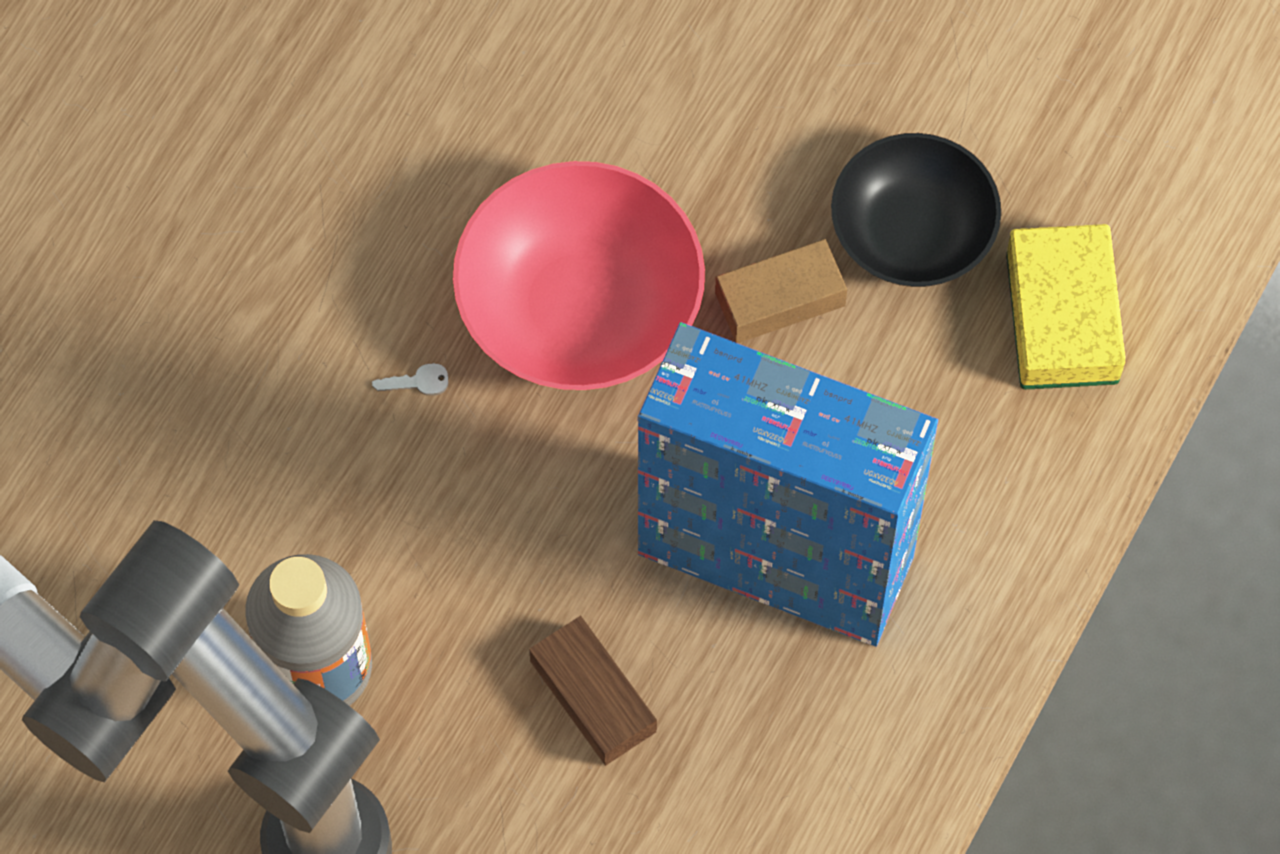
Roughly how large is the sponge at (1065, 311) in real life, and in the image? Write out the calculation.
Physical size ≈ 9.5 cm
Opposite edges: (1057, 227), (1073, 386)
Size in the image = √((1073 - 1057)² + (386 - 227)²) = 160 px
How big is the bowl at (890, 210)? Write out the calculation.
Physical size ≈ 10.1 cm
Opposite edges: (831, 210), (1000, 210)
Size in the image = 1000 - 831 = 169 px
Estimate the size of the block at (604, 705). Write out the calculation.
Physical size ≈ 8.0 cm
Opposite edges: (552, 634), (634, 746)
Size in the image = √((634 - 552)² + (746 - 634)²) = 139 px
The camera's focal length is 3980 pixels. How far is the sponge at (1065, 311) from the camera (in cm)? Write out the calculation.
Distance = focal length × physical size / size in the image = 3980 × 9.5 / 160 = 236.3 cm
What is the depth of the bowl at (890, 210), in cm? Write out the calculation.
Distance = focal length × physical size / size in the image = 3980 × 10.1 / 169 = 237.9 cm
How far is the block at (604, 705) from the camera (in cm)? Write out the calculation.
Distance = focal length × physical size / size in the image = 3980 × 8.0 / 139 = 229.1 cm
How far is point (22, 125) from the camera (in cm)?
242.4
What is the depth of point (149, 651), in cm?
196.6
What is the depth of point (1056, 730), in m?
3.012
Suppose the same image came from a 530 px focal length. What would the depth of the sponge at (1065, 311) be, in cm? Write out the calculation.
Distance = focal length × physical size / size in the image = 530 × 9.5 / 160 = 31.5 cm
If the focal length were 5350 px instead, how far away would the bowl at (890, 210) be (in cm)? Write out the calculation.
Distance = focal length × physical size / size in the image = 5350 × 10.1 / 169 = 319.7 cm
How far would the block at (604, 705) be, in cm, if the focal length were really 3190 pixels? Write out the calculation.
Distance = focal length × physical size / size in the image = 3190 × 8.0 / 139 = 183.6 cm
